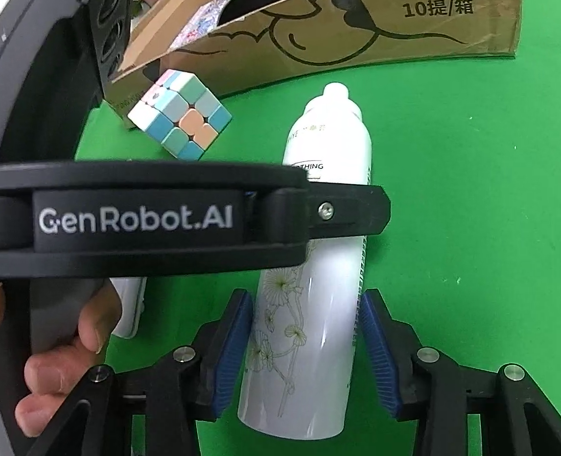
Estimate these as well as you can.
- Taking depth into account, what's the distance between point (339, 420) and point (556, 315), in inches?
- 3.9 in
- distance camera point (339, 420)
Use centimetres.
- 9.7 cm
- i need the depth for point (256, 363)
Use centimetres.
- 10.5 cm
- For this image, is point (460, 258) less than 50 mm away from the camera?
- No
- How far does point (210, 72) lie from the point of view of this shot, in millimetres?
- 206 mm
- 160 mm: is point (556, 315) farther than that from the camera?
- No
